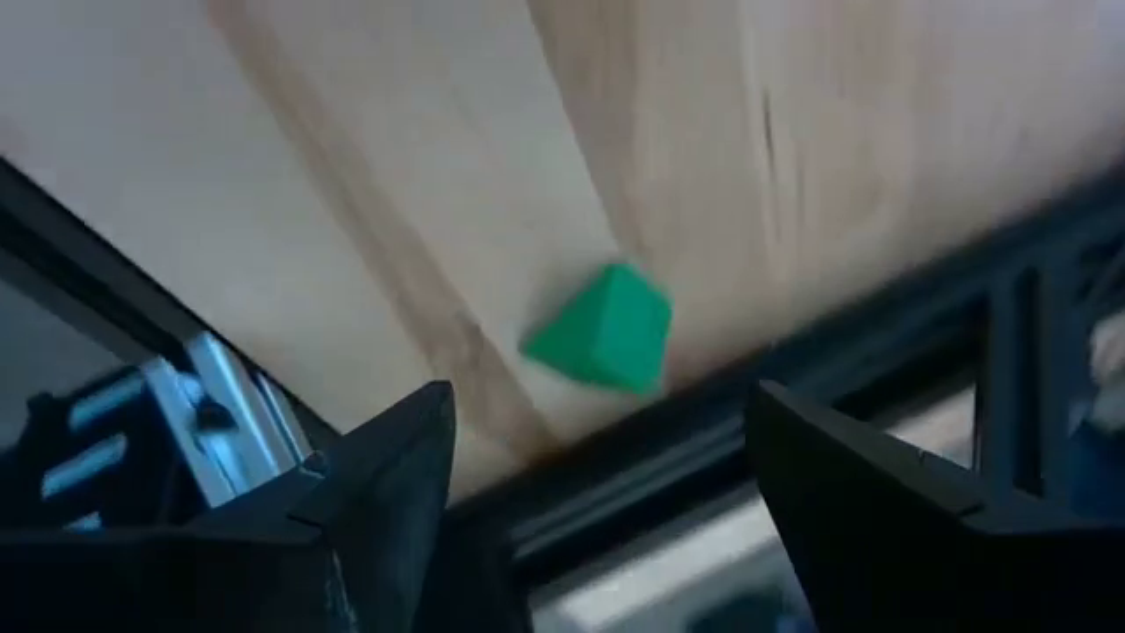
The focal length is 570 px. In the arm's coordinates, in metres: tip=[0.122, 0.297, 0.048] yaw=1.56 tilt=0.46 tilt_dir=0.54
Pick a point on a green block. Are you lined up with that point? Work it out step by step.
Green block: at (600, 343)
Spot straight below the gripper: (543, 232)
Offset right in the picture: about 0.011 m
Offset up in the picture: about -0.027 m
Picture right, in the arm's axes = (cos(yaw), sin(yaw)) = (cos(1.56), sin(1.56)) = (0.011, 1.000)
Picture up, in the arm's axes = (-sin(yaw), cos(yaw)) = (-1.000, 0.011)
Move = offset right * picture right + offset up * picture up = 0.011 * (0.011, 1.000) + (-0.027) * (-1.000, 0.011) = (0.027, 0.011) m
Goal = tip + move = (0.122, 0.297) + (0.027, 0.011) = (0.149, 0.308) m
Length of the move = sqrt(0.027^2 + 0.011^2) = 0.029 m
Lined up (within 0.02 m)? 0.029 >= 0.02, so no
